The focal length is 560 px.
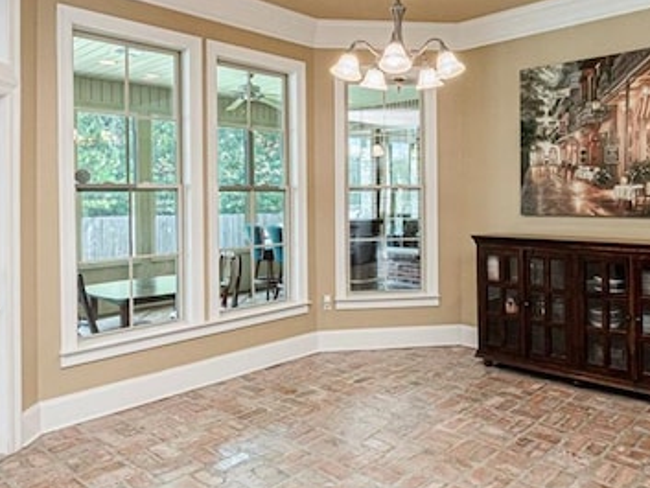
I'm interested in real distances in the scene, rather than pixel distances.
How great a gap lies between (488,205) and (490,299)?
98 cm

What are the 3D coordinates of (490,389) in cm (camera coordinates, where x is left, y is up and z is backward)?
(-129, -112, -426)

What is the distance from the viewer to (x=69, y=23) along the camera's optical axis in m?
4.00

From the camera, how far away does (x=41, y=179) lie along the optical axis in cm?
398

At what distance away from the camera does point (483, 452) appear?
3256mm

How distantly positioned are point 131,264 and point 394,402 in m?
2.20

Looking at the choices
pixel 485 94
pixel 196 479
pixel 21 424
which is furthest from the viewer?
pixel 485 94

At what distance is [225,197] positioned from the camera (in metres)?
4.98

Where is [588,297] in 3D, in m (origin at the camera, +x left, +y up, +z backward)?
(-2.02, -0.42, -4.05)

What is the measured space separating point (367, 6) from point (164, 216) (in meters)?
2.44

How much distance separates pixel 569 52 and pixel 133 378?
4.32m

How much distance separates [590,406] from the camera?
3798 mm

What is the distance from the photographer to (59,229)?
13.4 ft

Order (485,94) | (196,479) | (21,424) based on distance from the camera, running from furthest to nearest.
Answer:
1. (485,94)
2. (21,424)
3. (196,479)

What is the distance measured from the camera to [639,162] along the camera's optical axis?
13.2ft

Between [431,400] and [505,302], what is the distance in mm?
1119

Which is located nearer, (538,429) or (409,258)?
(538,429)

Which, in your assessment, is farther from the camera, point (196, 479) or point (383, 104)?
point (383, 104)

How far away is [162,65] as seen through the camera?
4600 mm

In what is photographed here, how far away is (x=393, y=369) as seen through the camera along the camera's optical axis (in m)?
4.88

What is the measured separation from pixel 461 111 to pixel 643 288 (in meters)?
2.49

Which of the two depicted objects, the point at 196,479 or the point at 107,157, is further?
the point at 107,157

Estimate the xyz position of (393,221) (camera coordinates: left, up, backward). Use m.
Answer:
(-0.71, 0.23, -5.58)
